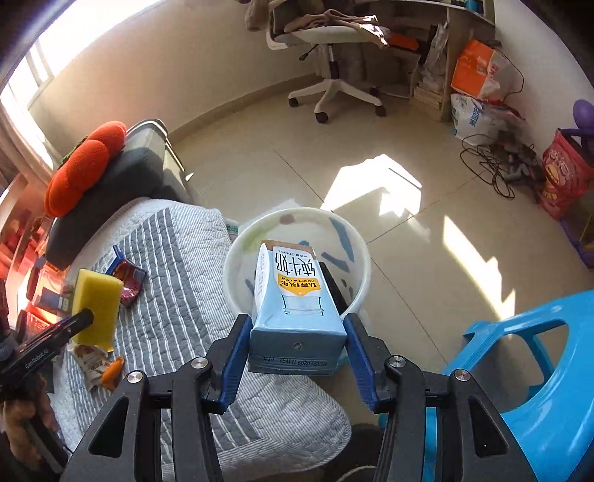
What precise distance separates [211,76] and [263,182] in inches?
40.32

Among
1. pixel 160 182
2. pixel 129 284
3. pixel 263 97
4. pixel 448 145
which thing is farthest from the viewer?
pixel 263 97

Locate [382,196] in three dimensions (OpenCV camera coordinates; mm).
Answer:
(278, -213, 700)

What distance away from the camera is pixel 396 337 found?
49.0cm

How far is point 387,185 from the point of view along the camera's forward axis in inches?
28.28

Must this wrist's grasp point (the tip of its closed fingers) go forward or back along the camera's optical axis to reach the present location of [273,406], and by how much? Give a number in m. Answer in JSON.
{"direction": "forward", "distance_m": 0.108}

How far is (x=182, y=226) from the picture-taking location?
15.95 inches

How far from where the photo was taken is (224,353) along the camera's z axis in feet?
0.262

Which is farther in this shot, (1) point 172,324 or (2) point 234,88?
(2) point 234,88

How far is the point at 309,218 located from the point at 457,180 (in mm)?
736

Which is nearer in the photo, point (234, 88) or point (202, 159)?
point (202, 159)

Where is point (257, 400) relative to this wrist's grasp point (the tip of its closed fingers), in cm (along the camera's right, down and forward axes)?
(-5.2, 13.6, 11.1)

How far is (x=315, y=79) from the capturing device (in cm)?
130.2

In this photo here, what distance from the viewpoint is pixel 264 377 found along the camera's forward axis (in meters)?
0.262

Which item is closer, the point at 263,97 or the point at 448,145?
the point at 448,145

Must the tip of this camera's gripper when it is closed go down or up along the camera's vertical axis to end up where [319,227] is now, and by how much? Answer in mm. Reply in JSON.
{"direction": "up", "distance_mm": 86}

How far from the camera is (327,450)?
232 millimetres

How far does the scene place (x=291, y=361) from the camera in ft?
0.342

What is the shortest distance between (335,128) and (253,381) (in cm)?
107.7

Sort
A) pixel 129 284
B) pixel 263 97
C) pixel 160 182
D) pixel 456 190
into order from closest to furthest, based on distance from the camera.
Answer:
1. pixel 129 284
2. pixel 160 182
3. pixel 456 190
4. pixel 263 97

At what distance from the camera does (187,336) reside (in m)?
0.300

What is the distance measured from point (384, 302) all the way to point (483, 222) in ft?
1.567

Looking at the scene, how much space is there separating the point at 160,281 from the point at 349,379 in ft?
1.467

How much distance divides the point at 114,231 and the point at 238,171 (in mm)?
593

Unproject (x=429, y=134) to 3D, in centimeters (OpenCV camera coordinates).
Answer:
(62.8, -60.5, 84.1)

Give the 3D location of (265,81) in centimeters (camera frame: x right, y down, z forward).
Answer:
(-22.7, -125.6, 122.4)

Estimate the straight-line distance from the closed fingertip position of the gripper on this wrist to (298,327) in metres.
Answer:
0.030
